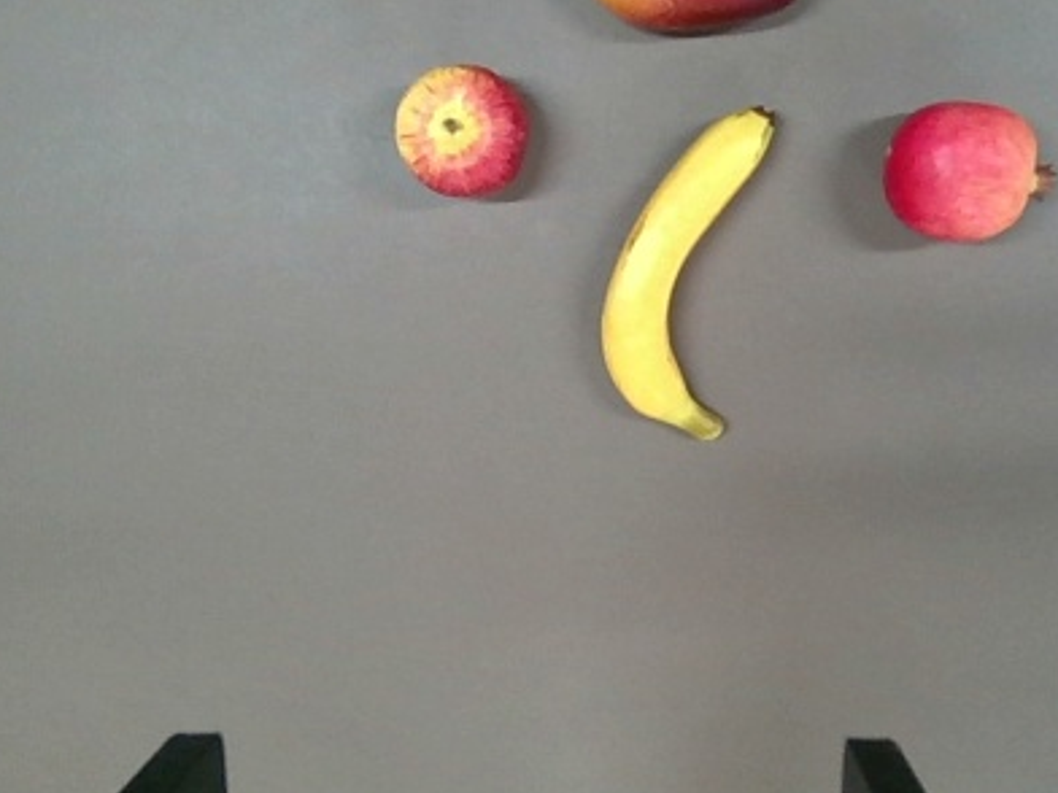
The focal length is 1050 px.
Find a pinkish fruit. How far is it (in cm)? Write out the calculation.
Location: (462, 128)
Edges: (395, 130), (527, 130)
Span in the image = 527 - 395 = 132 px
Actual span ≈ 7.1 cm
Distance = focal length * actual span / span in the image = 1050 * 7.1 / 132 = 56.5 cm
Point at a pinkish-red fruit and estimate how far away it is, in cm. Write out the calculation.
Location: (964, 176)
Edges: (907, 224), (1016, 115)
Span in the image = sqrt((1016 - 907)^2 + (224 - 115)^2) = 154 px
Actual span ≈ 7.6 cm
Distance = focal length * actual span / span in the image = 1050 * 7.6 / 154 = 51.8 cm
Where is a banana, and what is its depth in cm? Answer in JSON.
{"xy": [727, 155], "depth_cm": 57.7}
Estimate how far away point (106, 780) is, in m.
0.717
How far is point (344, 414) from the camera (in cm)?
65.6
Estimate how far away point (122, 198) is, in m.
0.639
